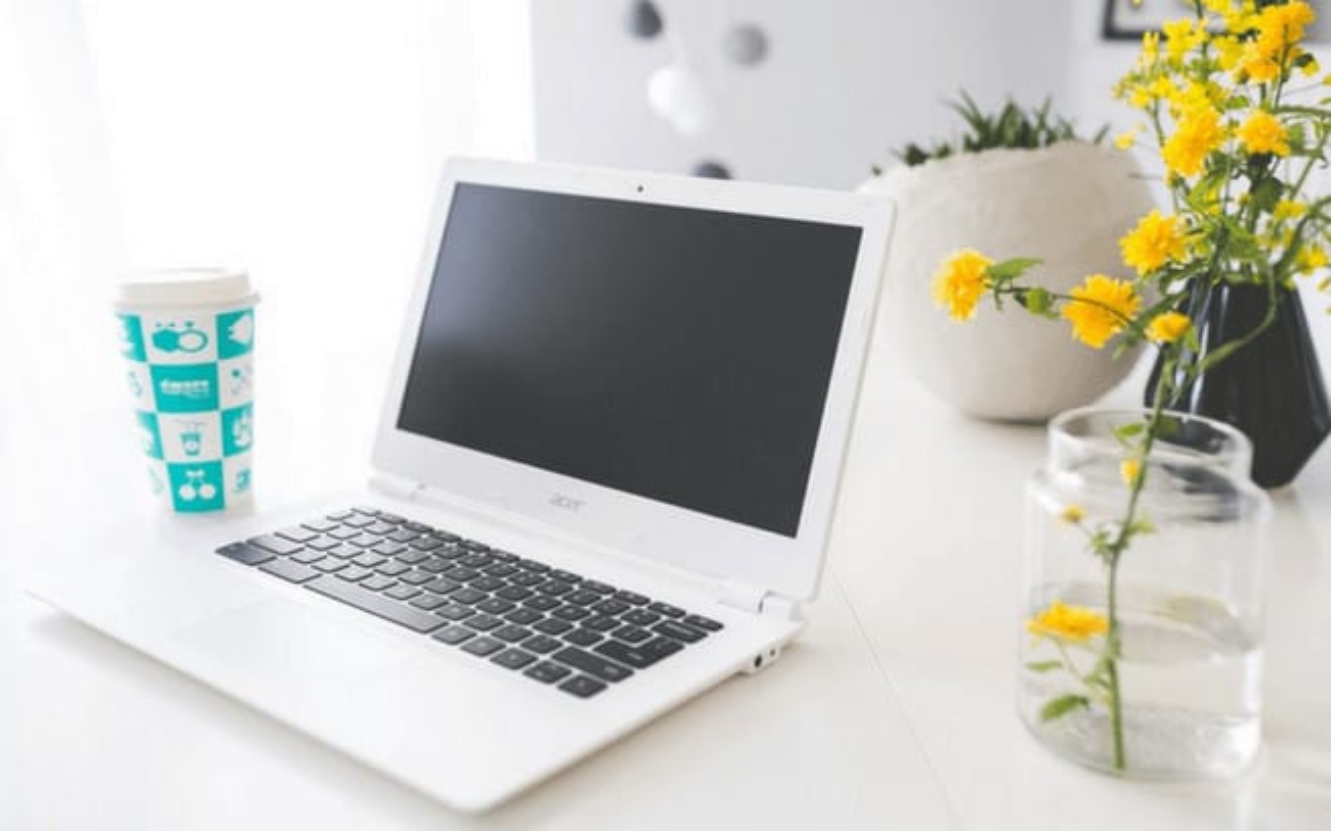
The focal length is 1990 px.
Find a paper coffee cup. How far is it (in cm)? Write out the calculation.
Position in the image: (192, 382)
Opposite edges: (180, 270), (205, 509)
Apparent size = √((205 − 180)² + (509 − 270)²) = 240 px
Physical size ≈ 13.9 cm
Distance = focal length × physical size ÷ apparent size = 1990 × 13.9 ÷ 240 = 115.3 cm
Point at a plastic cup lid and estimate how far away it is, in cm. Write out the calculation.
Position in the image: (184, 286)
Opposite edges: (117, 290), (252, 286)
Apparent size = √((252 − 117)² + (290 − 286)²) = 135 px
Physical size ≈ 7.7 cm
Distance = focal length × physical size ÷ apparent size = 1990 × 7.7 ÷ 135 = 113.5 cm
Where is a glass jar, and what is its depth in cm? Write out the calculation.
Position in the image: (1144, 601)
Opposite edges: (1140, 413), (1152, 776)
Apparent size = √((1152 − 1140)² + (776 − 413)²) = 363 px
Physical size ≈ 15.9 cm
Distance = focal length × physical size ÷ apparent size = 1990 × 15.9 ÷ 363 = 87.2 cm
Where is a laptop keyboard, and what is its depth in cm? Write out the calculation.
Position in the image: (478, 597)
Opposite edges: (221, 548), (719, 629)
Apparent size = √((719 − 221)² + (629 − 548)²) = 505 px
Physical size ≈ 25.6 cm
Distance = focal length × physical size ÷ apparent size = 1990 × 25.6 ÷ 505 = 100.9 cm
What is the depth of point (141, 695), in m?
0.95
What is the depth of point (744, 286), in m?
1.05
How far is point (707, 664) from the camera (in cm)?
94.3
